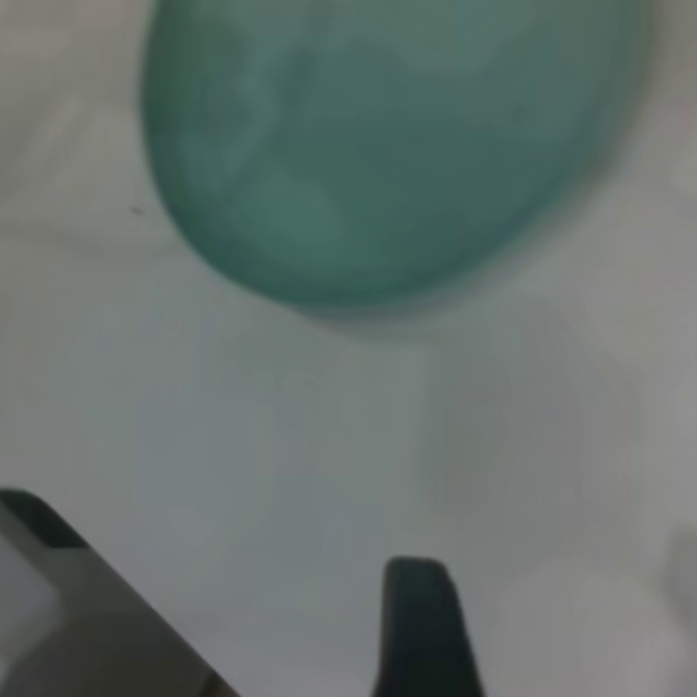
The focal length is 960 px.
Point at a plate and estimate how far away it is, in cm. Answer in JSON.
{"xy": [388, 143], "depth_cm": 36.7}
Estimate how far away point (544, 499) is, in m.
0.320
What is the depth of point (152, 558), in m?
0.401
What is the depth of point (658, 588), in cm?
29.8
